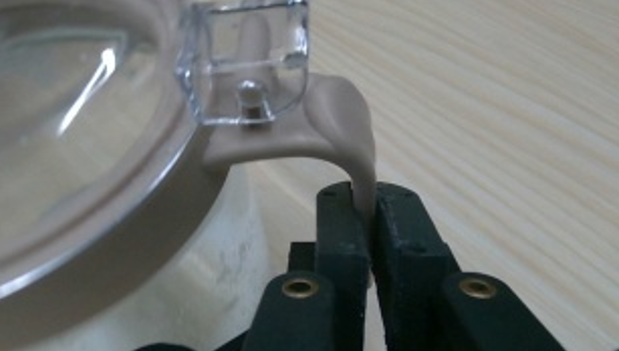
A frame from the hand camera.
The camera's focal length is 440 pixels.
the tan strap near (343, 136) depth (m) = 0.082
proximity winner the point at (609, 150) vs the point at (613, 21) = point at (609, 150)
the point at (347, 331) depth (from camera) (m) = 0.076
